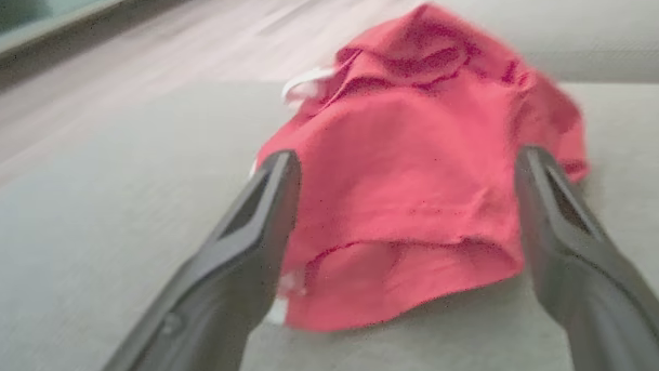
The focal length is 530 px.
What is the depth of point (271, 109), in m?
0.525
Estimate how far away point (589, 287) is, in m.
0.075
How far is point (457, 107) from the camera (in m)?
0.265
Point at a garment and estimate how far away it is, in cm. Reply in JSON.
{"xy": [421, 118], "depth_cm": 25.6}
